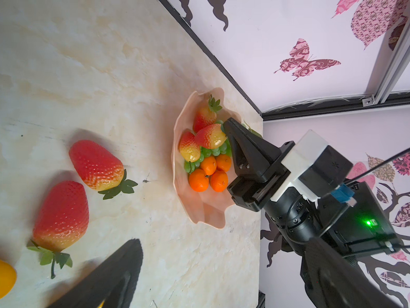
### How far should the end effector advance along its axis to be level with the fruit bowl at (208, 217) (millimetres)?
The fruit bowl at (208, 217): 180 millimetres.

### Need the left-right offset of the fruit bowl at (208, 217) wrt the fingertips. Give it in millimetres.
24 millimetres to the left, more or less.

